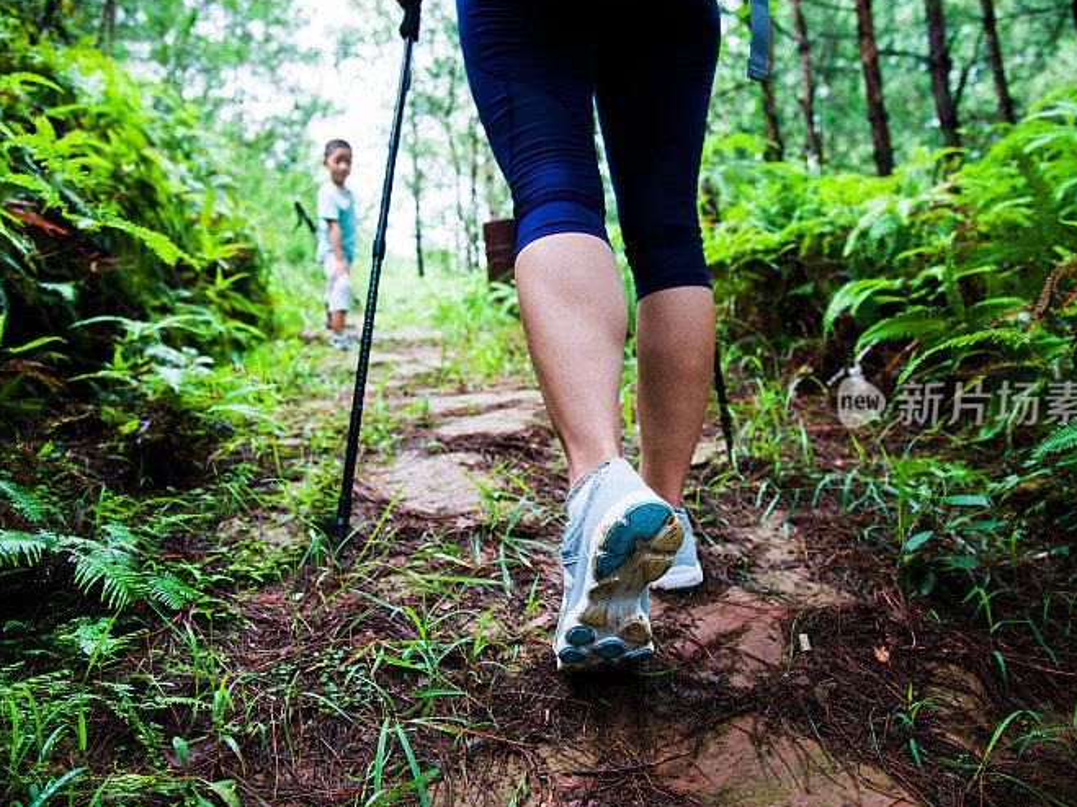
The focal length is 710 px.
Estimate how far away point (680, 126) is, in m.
0.984
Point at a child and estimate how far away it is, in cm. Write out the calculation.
Pixel: (337, 239)
Endpoints: (335, 139), (337, 348)
Size in the image = √((337 - 335)² + (348 - 139)²) = 209 px
Real size ≈ 102.9 cm
Depth = focal length × real size / size in the image = 710 × 102.9 / 209 = 349.6 cm
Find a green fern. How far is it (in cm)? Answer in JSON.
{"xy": [85, 554], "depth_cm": 97.5}
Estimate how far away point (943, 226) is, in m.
1.807
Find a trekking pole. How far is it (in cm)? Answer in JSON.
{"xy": [376, 263], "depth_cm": 128.9}
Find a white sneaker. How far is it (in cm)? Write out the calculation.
Pixel: (612, 569)
Endpoints: (595, 667), (626, 461)
Size in the image = √((626 - 595)² + (667 - 461)²) = 208 px
Real size ≈ 22.3 cm
Depth = focal length × real size / size in the image = 710 × 22.3 / 208 = 76.1 cm
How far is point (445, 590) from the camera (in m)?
1.064
